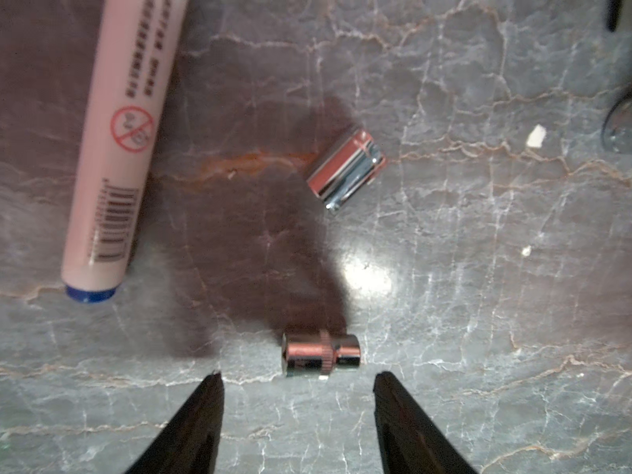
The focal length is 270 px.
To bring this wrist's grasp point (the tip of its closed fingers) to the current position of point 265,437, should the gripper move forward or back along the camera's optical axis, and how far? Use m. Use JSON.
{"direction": "forward", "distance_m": 0.033}

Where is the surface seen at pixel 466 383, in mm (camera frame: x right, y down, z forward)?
(76, 70, 141)

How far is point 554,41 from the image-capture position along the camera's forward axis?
0.09 meters

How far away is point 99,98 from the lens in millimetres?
57

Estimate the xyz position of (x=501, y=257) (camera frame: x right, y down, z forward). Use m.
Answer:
(0.076, 0.008, 0.116)

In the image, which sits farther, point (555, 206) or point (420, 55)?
point (555, 206)

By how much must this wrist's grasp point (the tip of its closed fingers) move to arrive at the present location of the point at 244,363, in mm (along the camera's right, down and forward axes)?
(-24, 0, 15)

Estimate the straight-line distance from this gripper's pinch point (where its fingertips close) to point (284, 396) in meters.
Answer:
0.03

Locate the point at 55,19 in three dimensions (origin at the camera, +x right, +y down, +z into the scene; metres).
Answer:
(-0.064, -0.050, 0.061)

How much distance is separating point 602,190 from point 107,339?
199 mm

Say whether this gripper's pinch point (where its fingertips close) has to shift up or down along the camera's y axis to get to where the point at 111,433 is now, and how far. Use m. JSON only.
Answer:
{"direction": "down", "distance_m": 0.030}

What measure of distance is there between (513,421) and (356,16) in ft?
0.68

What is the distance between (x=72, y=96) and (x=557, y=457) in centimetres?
30.5

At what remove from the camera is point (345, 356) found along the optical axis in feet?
0.33

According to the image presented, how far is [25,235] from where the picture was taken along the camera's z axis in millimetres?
76

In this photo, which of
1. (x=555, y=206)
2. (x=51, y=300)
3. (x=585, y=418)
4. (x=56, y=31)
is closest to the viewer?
(x=56, y=31)

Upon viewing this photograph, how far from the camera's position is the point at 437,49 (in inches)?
3.23

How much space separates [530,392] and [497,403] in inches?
0.77

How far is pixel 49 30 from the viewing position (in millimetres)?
61

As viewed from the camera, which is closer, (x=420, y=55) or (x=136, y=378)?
(x=420, y=55)

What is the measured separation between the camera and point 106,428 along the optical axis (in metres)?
0.11

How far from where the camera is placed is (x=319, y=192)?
0.07 m

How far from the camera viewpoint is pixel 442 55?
0.08 meters

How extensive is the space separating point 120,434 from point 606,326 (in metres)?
0.24

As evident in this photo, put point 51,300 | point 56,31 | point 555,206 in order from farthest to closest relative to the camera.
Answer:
point 555,206
point 51,300
point 56,31

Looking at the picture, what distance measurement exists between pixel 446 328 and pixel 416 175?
70mm

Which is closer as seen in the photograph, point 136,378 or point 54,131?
point 54,131
